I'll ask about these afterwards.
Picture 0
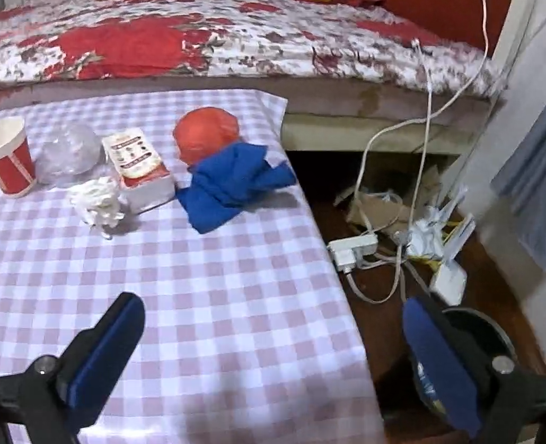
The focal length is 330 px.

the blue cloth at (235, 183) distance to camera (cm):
29.9
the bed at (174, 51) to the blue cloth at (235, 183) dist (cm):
36.9
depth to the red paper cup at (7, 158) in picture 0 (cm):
26.1
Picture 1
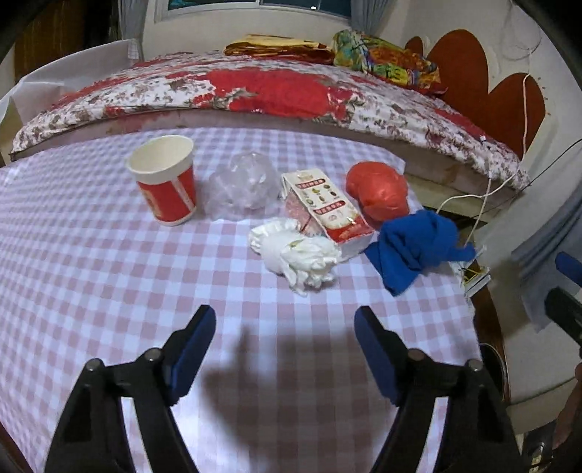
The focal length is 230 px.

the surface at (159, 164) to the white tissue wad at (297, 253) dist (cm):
17.2
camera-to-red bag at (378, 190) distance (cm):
24.2
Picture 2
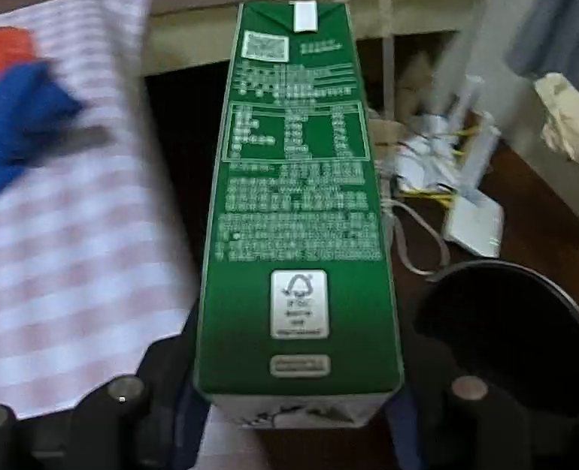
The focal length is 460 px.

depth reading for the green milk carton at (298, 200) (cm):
9.9
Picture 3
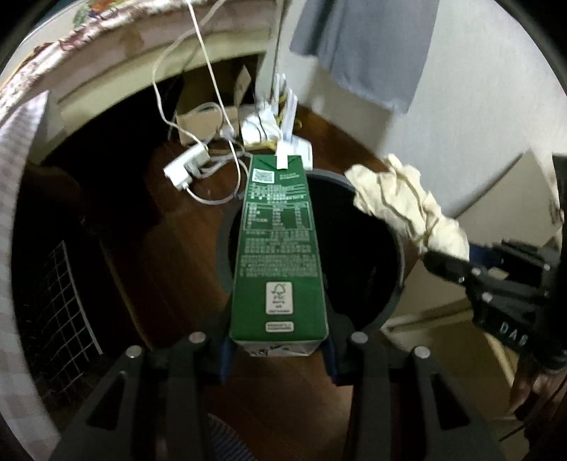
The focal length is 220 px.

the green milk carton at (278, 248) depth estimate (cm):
10.0
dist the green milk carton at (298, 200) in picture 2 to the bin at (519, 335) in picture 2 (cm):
55.8
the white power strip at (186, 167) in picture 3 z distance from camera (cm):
53.0
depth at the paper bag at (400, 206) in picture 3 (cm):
13.9
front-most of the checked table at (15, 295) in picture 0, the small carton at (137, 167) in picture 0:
checked table
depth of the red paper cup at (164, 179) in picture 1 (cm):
17.3
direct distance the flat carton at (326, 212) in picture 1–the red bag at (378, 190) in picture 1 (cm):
7.3
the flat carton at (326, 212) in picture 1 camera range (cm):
22.3
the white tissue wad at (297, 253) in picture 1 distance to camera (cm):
17.5
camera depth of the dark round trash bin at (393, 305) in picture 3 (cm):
22.9
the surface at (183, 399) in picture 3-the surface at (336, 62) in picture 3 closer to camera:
surface at (183, 399) in picture 3
